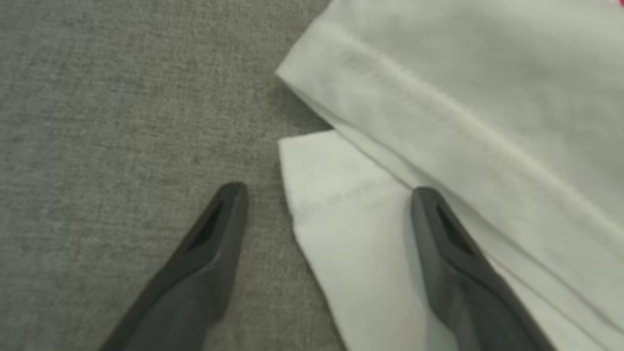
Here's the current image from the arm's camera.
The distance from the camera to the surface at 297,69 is 3.9 inches.
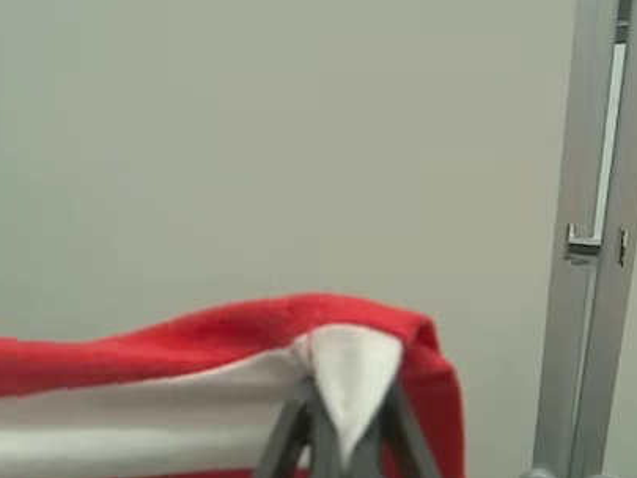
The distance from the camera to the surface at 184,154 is 32.0 inches.
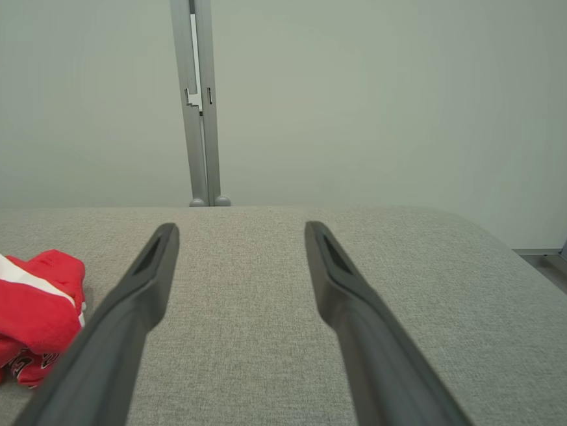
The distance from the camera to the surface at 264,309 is 10.7 inches.
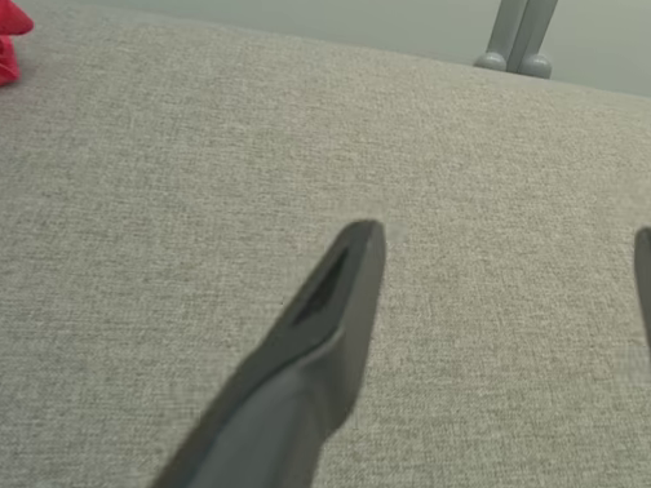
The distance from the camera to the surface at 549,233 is 10.3 inches.
